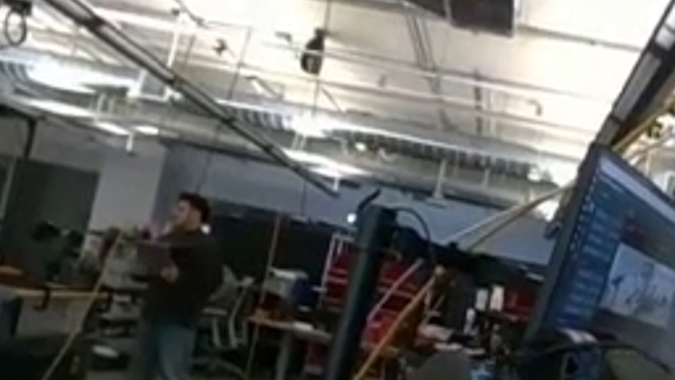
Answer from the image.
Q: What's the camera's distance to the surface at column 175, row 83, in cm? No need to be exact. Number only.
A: 612
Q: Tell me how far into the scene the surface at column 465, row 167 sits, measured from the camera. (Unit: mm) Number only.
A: 6072
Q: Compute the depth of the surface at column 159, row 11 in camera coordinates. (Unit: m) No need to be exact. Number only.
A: 5.96
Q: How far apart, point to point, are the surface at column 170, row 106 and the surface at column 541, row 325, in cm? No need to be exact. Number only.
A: 556
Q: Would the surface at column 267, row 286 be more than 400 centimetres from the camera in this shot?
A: Yep
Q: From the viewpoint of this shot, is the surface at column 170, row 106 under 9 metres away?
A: Yep
